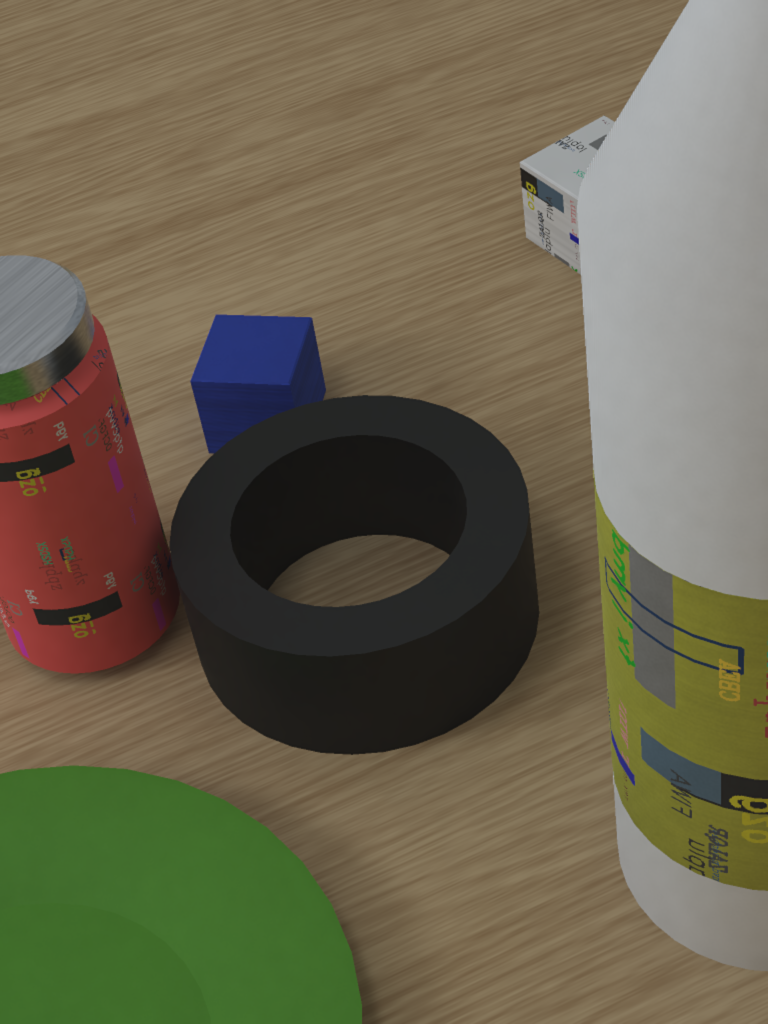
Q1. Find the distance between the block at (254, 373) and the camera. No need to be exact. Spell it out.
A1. Sixty-nine centimetres

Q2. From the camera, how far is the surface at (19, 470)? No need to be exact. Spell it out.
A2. Fifty-seven centimetres

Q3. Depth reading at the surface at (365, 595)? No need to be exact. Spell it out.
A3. Sixty-five centimetres

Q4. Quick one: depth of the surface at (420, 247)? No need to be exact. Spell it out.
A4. Seventy-nine centimetres

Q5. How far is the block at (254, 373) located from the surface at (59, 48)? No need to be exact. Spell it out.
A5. Thirty-two centimetres

